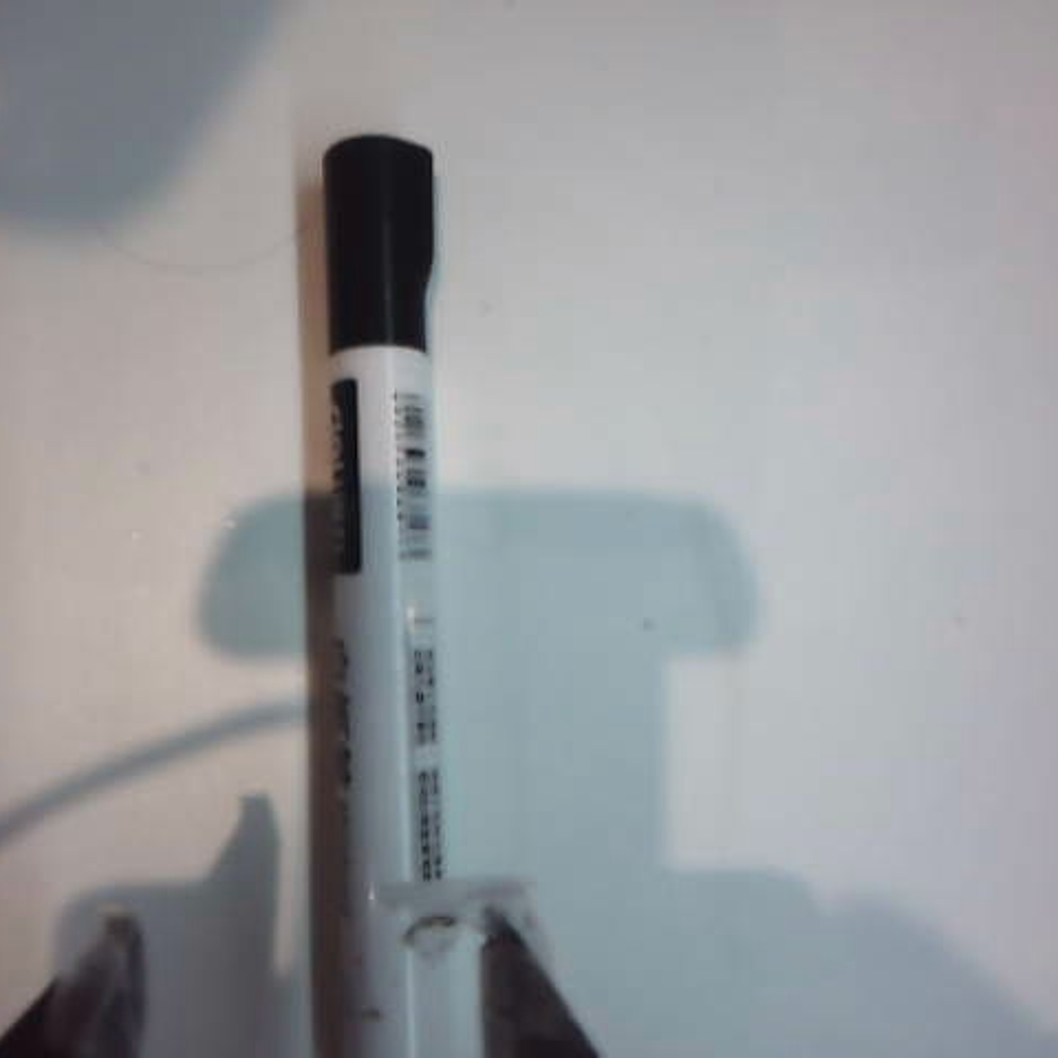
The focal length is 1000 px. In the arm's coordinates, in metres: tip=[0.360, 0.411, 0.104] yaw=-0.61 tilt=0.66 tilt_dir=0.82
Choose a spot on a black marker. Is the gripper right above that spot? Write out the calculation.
Black marker: at (386, 554)
Where the gripper would land: (314, 804)
Gap right in the image ≈ 0.010 m
Gap up in the image ≈ 0.038 m
Image right, in the arm's axes = (cos(yaw), sin(yaw)) = (cos(-0.61), sin(-0.61)) = (0.820, -0.573)
Image up, in the arm's axes = (-sin(yaw), cos(yaw)) = (0.573, 0.820)
Move = gap right · image right + gap up · image up = 0.010 · (0.820, -0.573) + 0.038 · (0.573, 0.820) = (0.030, 0.025) m
Goal = tip + move = (0.360, 0.411) + (0.030, 0.025) = (0.390, 0.436) m
Length of the move = √(0.030² + 0.025²) = 0.039 m
Lined up (within 0.02 m)? 0.039 ≥ 0.02, so no
